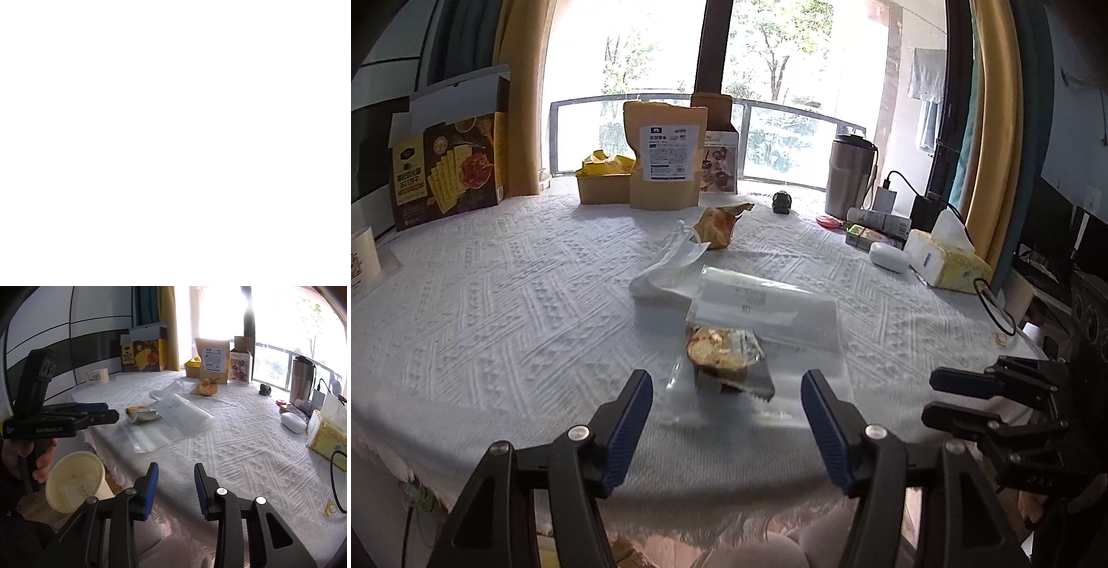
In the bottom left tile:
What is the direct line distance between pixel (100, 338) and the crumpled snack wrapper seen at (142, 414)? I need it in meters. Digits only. 0.967
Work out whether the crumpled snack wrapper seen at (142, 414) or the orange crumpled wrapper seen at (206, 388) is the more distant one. orange crumpled wrapper
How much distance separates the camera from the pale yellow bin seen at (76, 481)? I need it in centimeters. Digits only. 33.2
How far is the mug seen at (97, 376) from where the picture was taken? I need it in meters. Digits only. 0.579
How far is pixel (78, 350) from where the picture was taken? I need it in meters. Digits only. 0.615
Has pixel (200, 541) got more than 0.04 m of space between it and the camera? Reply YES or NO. YES
